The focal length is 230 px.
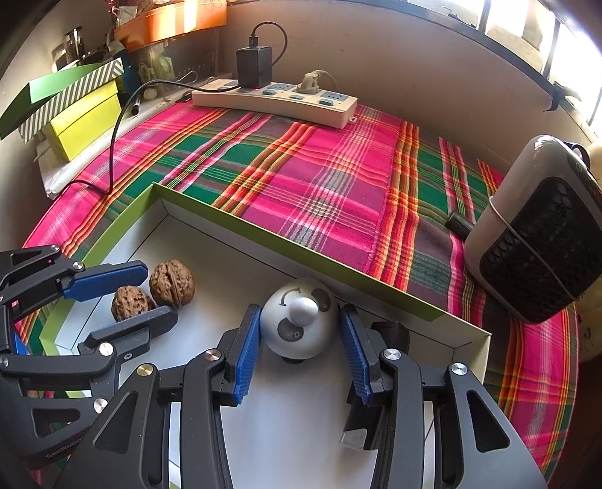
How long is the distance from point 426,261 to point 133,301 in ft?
0.638

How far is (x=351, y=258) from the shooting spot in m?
0.153

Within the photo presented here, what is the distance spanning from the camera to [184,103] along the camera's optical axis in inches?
12.14

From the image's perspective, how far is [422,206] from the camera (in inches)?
7.44

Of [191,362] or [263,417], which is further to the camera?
[263,417]

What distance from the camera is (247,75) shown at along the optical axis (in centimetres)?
25.0

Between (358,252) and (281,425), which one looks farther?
(358,252)

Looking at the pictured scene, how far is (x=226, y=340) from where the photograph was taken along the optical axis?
0.089m

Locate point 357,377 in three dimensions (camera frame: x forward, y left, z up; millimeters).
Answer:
(78, -22, -48)

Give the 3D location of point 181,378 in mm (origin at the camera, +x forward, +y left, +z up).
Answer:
(67, 43, -45)

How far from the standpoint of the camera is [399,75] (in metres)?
0.285

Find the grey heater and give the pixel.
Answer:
(538, 233)

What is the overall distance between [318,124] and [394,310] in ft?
0.783

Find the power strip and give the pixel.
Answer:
(275,100)

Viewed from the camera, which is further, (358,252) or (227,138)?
(227,138)

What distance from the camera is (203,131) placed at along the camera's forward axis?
0.242 meters

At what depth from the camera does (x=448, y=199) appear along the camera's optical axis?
202 millimetres

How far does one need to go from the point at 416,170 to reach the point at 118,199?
316 millimetres

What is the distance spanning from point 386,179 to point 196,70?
484 mm
